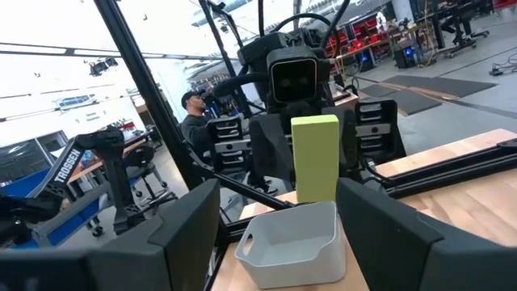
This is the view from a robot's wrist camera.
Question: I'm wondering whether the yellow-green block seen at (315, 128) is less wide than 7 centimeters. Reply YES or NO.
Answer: YES

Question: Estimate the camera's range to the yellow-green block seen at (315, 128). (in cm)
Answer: 16.7 centimeters

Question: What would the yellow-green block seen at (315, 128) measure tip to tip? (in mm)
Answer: 60 millimeters

